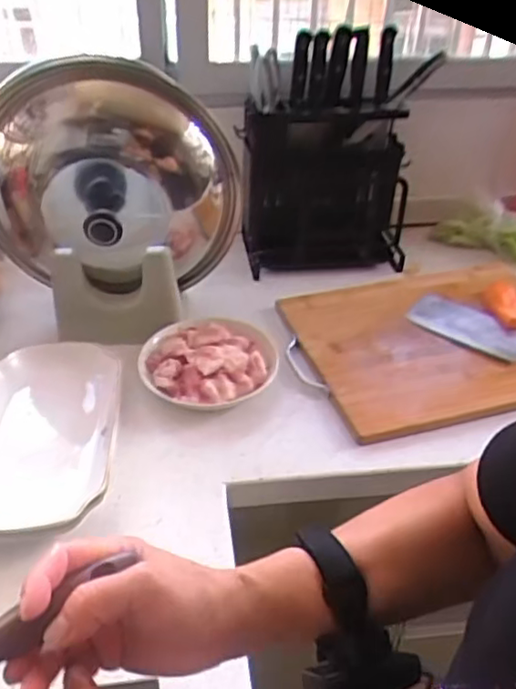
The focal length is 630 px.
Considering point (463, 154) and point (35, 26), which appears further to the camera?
point (35, 26)

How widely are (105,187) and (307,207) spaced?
1.169 feet

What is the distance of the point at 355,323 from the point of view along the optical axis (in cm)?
90.1

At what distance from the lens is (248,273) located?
1003 millimetres

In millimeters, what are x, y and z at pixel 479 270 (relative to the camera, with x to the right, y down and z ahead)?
(342, -113, 983)

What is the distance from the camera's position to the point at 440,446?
0.735 meters

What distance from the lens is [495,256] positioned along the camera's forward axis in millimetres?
1014

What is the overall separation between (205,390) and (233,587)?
422mm

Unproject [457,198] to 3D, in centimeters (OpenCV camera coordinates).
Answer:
(33.8, -24.7, 108.5)

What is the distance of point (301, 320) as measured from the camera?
2.951 ft

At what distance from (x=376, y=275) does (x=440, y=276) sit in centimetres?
9.6

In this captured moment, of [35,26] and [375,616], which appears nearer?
[375,616]

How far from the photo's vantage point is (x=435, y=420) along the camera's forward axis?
0.765 m

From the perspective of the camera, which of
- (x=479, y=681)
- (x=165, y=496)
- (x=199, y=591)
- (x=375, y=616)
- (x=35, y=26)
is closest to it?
(x=479, y=681)

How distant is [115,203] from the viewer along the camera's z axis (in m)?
0.864

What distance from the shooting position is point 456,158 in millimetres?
1029

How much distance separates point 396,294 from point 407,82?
29.6cm

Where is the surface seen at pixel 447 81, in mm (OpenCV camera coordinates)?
(272, -377, 923)

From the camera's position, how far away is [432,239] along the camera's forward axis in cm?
111.9

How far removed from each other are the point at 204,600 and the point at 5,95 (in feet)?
2.219

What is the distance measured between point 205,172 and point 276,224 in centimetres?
20.7

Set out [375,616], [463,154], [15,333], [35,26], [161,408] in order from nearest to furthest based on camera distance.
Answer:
[375,616], [161,408], [15,333], [463,154], [35,26]
